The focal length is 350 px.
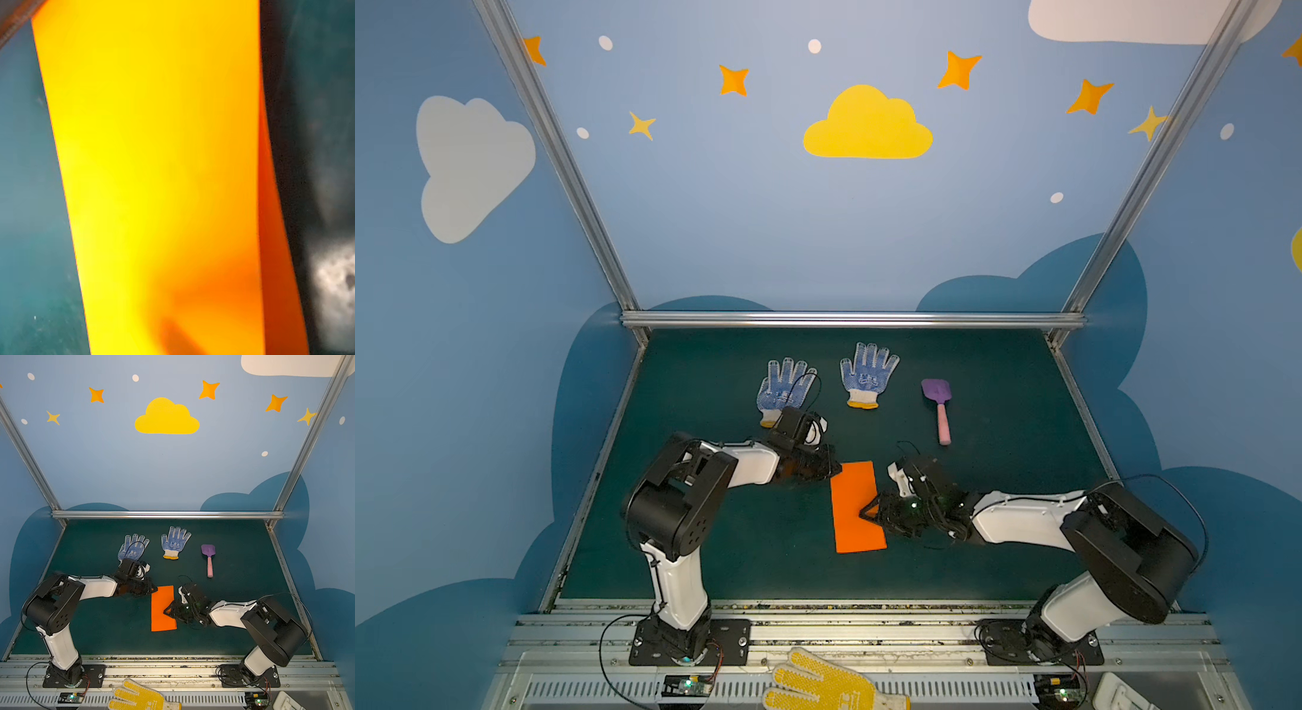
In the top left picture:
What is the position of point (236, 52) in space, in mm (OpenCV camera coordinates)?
(12, -24, 75)

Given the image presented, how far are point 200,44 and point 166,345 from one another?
3.42 inches

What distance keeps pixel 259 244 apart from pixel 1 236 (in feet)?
0.678

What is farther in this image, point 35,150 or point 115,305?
point 35,150

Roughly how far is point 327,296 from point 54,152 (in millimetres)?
119

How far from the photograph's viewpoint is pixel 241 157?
0.079 metres

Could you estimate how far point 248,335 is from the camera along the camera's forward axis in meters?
0.086

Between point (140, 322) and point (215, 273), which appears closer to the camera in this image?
point (215, 273)

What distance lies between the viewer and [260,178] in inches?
3.06

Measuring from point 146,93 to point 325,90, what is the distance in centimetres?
4.7

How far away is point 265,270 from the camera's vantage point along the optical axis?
81mm

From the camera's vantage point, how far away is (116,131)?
109 mm

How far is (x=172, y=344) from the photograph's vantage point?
11.1 cm

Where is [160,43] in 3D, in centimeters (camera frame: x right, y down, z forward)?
(-0.4, -3.1, 8.8)

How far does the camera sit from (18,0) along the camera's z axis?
0.105 m

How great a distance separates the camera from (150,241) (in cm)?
10.9

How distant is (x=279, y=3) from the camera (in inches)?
2.73

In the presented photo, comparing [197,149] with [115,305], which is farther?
[115,305]

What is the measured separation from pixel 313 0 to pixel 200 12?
2.4cm

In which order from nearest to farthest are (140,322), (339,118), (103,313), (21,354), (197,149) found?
(339,118), (197,149), (140,322), (103,313), (21,354)

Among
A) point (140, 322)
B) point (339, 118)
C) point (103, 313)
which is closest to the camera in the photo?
point (339, 118)

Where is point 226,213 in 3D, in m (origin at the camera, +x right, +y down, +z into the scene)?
(0.012, 0.008, 0.086)

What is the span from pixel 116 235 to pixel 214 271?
44mm
